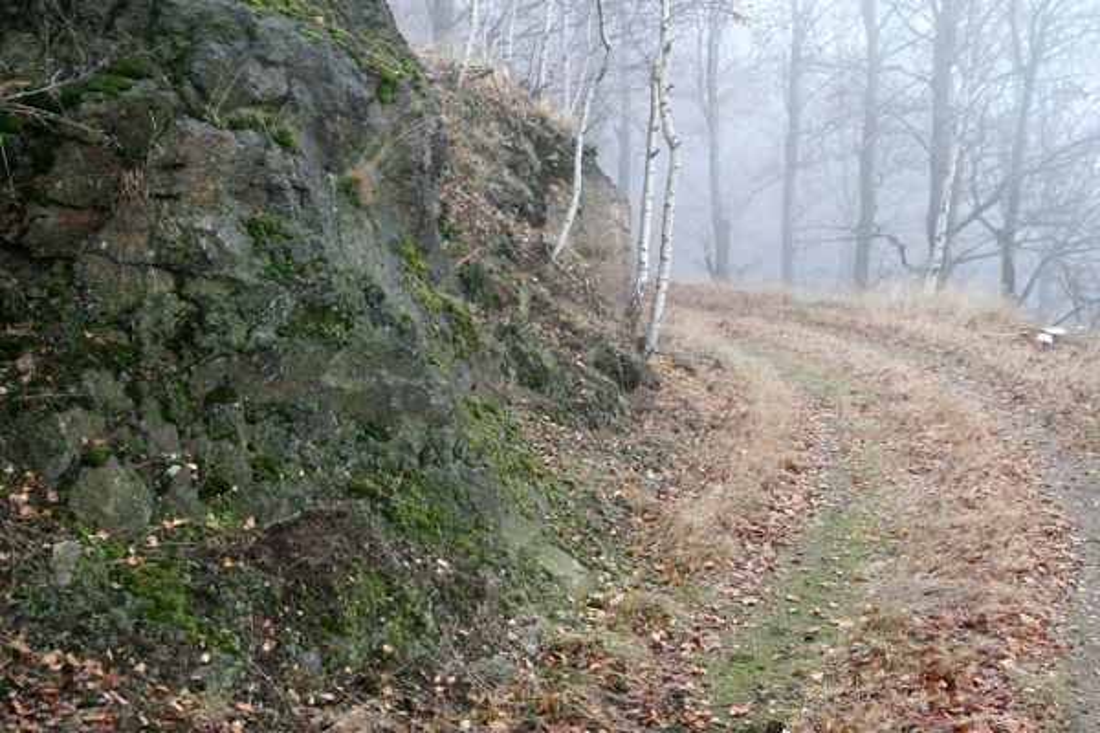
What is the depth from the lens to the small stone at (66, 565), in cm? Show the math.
Edges: (66, 539), (66, 585)
Actual size across the line of sight ≈ 24.9 cm
Apparent size = 585 - 539 = 46 px
Focal length ≈ 880 px
Depth = focal length * actual size / apparent size = 880 * 24.9 / 46 = 476.3 cm
